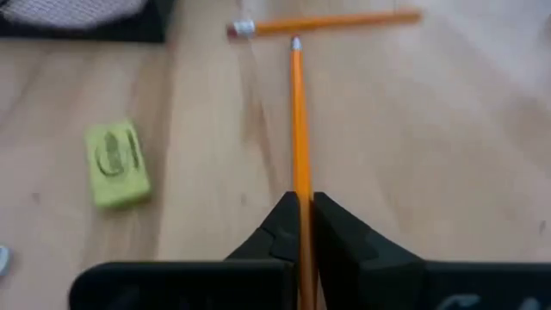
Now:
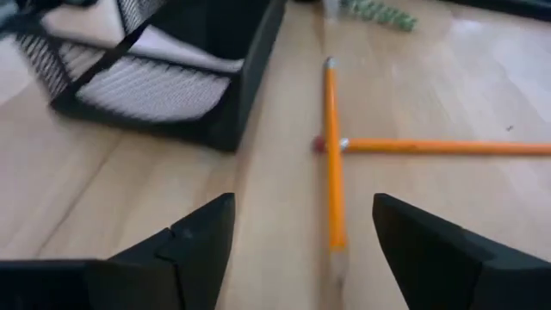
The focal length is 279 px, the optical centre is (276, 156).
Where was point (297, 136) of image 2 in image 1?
[217, 29]
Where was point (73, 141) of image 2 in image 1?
[3, 55]
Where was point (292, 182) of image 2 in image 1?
[217, 58]
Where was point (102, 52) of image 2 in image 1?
out of view
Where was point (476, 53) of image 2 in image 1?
out of view
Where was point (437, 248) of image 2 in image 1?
on the gripper
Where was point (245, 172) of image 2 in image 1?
[175, 56]
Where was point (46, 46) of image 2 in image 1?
out of view
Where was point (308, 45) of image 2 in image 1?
out of view
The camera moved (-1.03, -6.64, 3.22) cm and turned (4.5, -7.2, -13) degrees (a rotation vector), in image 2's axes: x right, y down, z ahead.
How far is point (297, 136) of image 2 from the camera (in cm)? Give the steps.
In image 1: (217, 29)
Lens distortion: small
Corrected for the turn = (217, 29) rotated by (-4.5, 7.2, 13) degrees = (280, 50)
Shift in y = 50 - 136 = -86 px
Pixels from centre = 50 - 156 = -106 px
Depth = (focal length * move down - pixels from centre * move ahead) / shift = (279 * (-6.64) - (-106) * 3.22) / (-86) = (-1852.56 - (-341.32)) / (-86) = -1511.24 / (-86) = 17.6 cm
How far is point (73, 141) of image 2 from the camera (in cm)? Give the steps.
In image 1: (3, 55)
Lens distortion: small
Corrected for the turn = (3, 55) rotated by (-4.5, 7.2, 13) degrees = (93, 40)
Shift in y = 40 - 141 = -101 px
Pixels from centre = 40 - 156 = -116 px
Depth = (focal length * move down - pixels from centre * move ahead) / shift = (279 * (-6.64) - (-116) * 3.22) / (-101) = (-1852.56 - (-373.52)) / (-101) = -1479.04 / (-101) = 14.6 cm
